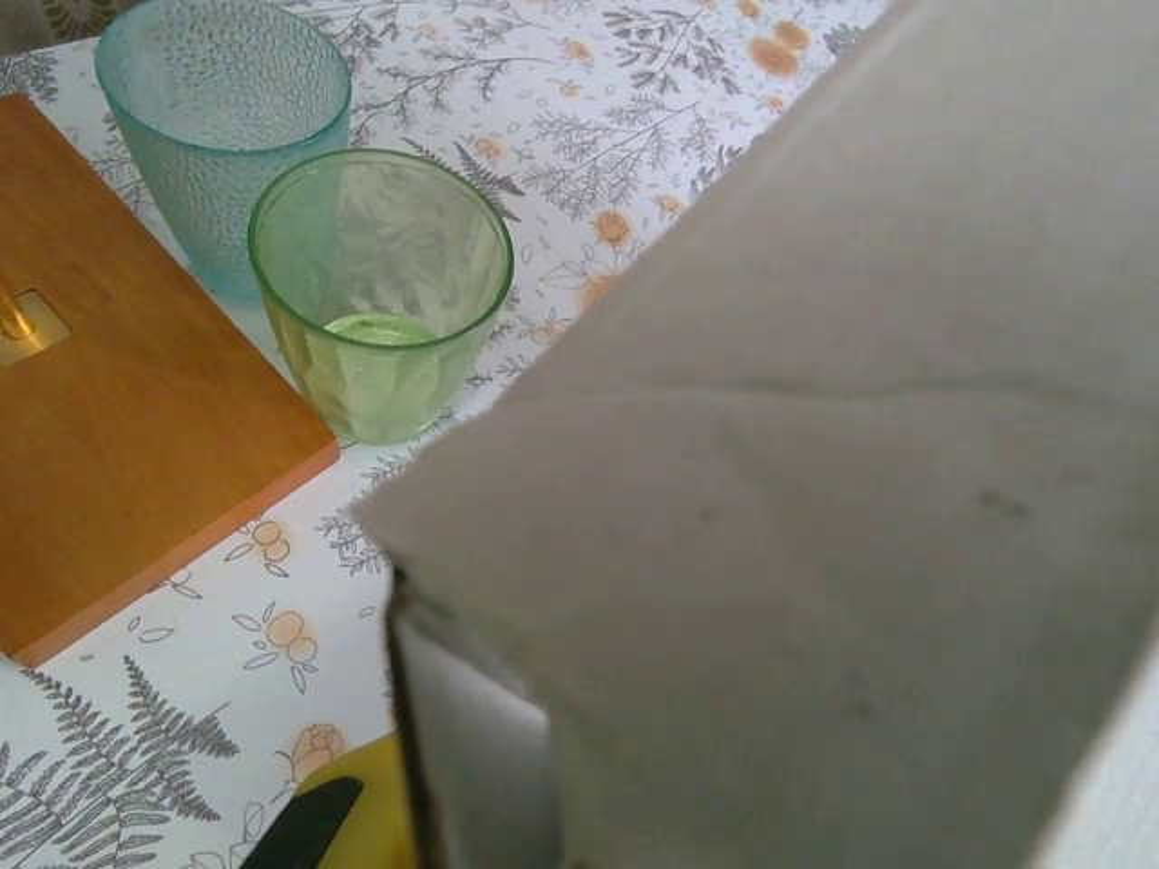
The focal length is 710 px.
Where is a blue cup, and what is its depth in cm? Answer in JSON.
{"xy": [227, 91], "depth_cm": 26.9}
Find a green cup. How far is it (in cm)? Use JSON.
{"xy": [384, 261], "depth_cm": 28.2}
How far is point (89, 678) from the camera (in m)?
0.229
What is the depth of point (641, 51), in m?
0.468
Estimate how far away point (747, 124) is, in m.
0.465
